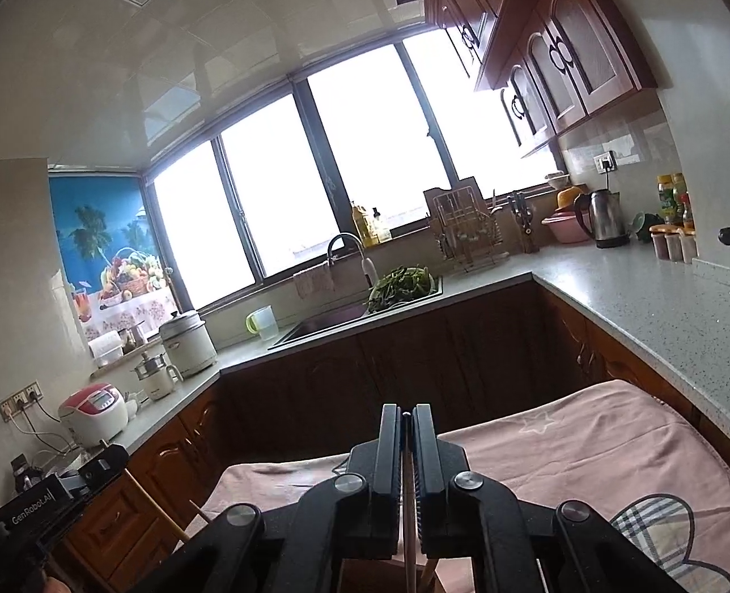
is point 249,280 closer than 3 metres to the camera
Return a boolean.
true
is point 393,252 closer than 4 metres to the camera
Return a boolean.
true
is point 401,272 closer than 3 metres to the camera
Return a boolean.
true
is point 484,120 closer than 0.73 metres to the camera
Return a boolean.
false
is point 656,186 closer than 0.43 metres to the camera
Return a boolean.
false
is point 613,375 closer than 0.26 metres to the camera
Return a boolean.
false
